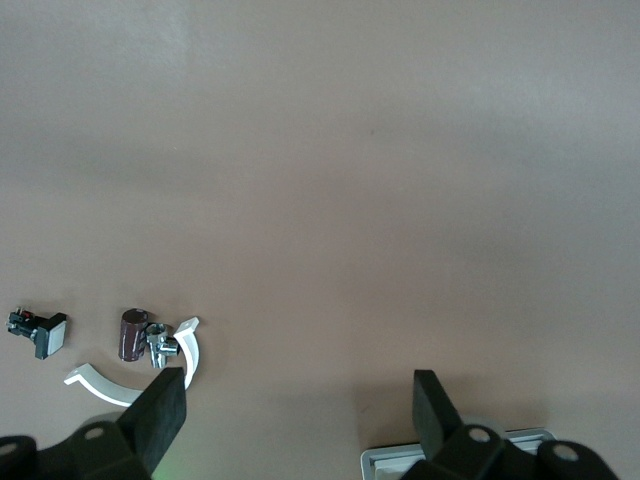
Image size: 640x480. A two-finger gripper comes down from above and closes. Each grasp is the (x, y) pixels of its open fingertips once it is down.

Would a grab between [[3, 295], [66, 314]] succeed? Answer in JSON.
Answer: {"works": false, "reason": "misses"}

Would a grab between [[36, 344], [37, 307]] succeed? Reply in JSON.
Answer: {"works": true}

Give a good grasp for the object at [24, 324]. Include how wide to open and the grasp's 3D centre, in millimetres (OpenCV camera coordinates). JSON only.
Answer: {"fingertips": [[2, 323], [71, 342]], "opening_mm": 83, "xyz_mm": [-359, 112, 483]}

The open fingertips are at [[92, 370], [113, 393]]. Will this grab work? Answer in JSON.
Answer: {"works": false, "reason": "too_narrow"}

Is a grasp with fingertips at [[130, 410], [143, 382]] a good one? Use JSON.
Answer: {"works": false, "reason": "slips"}

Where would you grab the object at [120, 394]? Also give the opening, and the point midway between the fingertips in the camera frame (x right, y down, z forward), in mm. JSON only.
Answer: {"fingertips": [[69, 367], [133, 396]], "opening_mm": 90, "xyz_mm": [-298, 186, 518]}

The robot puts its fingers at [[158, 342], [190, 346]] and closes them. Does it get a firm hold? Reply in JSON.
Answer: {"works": false, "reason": "finger_hits_object"}

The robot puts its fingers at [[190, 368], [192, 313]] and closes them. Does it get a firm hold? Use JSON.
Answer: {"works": true}

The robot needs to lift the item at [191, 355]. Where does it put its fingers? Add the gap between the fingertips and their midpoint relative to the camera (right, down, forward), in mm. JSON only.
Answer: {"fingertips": [[172, 334], [204, 338]], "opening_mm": 41, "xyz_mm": [-170, 117, 489]}

